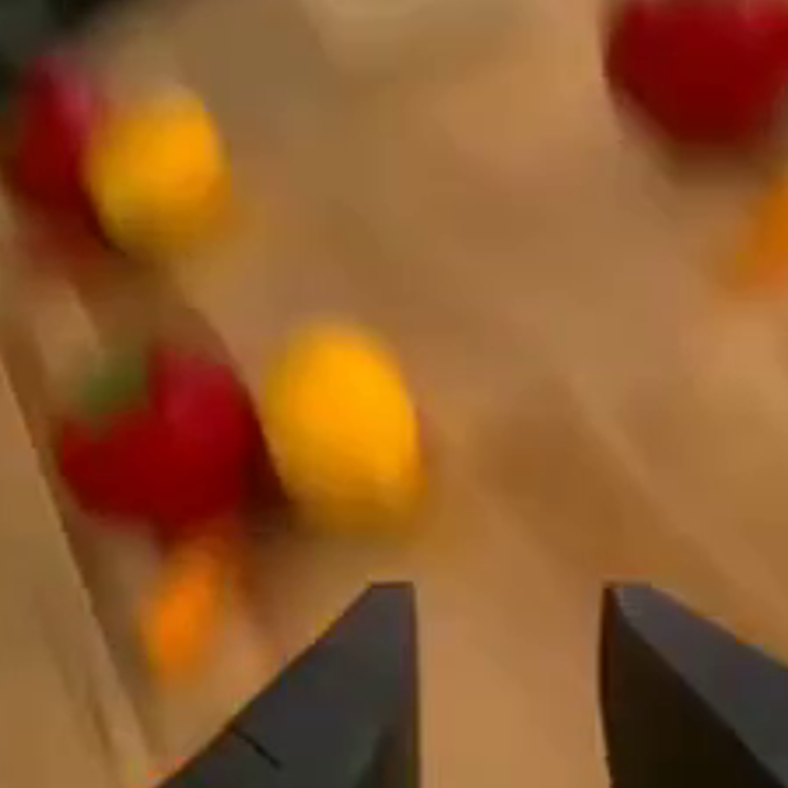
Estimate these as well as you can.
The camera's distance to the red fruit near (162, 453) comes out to 34.3 cm.
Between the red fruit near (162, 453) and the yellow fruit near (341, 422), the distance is 5.7 cm.
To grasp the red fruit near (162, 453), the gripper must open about 6.0 cm.
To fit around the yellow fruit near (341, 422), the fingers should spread 4.5 cm.
